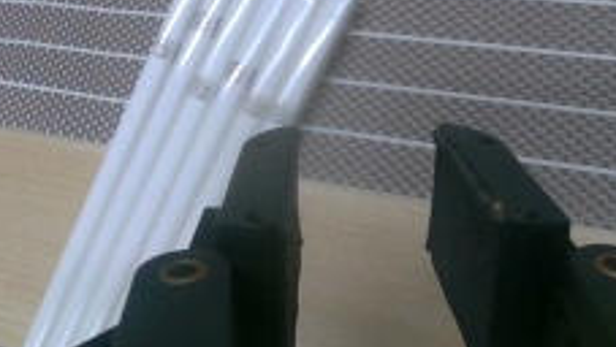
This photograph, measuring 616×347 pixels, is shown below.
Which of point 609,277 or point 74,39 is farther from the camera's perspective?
point 74,39

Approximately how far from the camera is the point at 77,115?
0.541 ft

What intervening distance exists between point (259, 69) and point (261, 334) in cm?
8.4

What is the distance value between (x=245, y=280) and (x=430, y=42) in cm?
8.8

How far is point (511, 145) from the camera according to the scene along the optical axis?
13.1cm

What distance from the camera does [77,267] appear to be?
6.01 inches

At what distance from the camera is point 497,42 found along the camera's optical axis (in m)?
0.135

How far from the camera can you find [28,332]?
160 mm

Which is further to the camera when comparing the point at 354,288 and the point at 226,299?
the point at 354,288

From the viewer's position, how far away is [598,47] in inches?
5.06

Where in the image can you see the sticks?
[215,77]

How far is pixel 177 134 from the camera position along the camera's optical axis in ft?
0.487

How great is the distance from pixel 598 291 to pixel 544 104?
0.076 m

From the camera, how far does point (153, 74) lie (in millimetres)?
152

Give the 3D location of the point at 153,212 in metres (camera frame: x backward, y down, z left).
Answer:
(-0.148, 0.010, 0.038)

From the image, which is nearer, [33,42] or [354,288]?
[354,288]

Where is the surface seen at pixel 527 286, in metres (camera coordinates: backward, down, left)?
(-0.072, 0.014, -0.027)

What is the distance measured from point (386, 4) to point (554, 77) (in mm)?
43
